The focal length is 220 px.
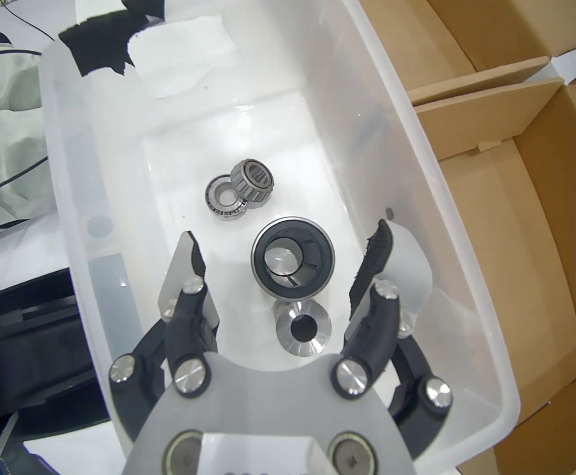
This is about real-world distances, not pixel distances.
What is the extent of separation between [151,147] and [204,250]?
0.114 meters

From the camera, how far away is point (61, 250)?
0.400 m

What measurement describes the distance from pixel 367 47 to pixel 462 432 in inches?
8.91

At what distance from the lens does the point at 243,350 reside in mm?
186

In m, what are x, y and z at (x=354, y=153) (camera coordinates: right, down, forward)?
(0.058, -0.060, 0.169)

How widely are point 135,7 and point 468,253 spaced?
0.758 feet

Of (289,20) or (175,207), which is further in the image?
(175,207)

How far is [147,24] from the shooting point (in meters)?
0.121

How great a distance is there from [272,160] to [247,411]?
0.193 metres

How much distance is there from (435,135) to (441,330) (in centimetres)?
14.9

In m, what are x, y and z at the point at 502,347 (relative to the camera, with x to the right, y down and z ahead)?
(0.117, 0.063, 0.101)

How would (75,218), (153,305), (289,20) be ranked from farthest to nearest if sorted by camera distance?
1. (153,305)
2. (289,20)
3. (75,218)

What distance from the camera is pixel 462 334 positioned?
0.118 meters

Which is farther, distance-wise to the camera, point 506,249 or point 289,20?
point 506,249

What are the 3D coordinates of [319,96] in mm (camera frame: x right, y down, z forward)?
(36, -122, 192)

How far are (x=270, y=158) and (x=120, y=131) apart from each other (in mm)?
142

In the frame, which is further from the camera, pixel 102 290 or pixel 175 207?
pixel 175 207

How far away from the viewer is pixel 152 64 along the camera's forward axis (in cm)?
14.5

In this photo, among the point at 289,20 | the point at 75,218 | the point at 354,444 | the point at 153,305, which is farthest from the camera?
the point at 153,305

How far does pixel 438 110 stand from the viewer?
0.146m

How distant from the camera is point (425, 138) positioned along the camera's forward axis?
0.111 m

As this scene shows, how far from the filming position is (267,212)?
7.96 inches

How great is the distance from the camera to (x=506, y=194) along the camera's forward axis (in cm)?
20.8
